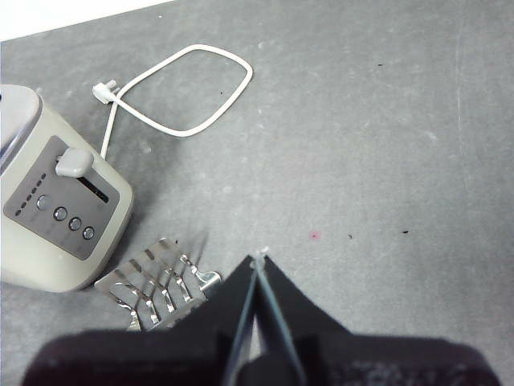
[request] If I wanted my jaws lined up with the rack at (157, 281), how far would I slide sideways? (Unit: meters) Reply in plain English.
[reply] The lateral move that lines the hand up with the rack at (157, 281) is 0.111 meters to the left.
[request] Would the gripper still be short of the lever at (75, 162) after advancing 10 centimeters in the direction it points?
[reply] Yes.
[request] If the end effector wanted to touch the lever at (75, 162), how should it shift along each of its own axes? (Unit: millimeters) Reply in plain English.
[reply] The fingertips will meet the lever at (75, 162) after a gripper-frame move of 168 millimeters to the left, 21 millimeters down and 197 millimeters forward.
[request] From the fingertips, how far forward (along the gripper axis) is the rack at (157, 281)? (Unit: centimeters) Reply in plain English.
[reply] The forward offset of the rack at (157, 281) from the gripper's fingertips along the approach axis is 20.6 centimeters.
